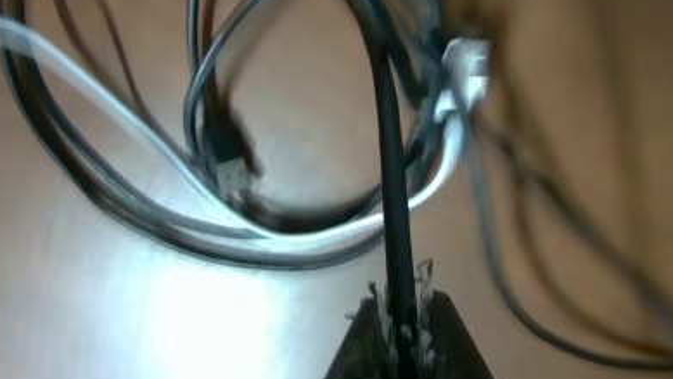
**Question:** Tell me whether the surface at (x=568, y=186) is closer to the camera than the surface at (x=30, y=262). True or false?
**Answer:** True.

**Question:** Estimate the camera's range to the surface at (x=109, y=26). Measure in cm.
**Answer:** 24.3

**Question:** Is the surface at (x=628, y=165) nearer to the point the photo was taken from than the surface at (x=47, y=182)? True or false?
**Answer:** True.

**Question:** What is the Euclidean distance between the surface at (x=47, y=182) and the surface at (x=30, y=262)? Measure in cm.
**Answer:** 3.9

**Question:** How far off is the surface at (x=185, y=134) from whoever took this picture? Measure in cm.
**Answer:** 24.6

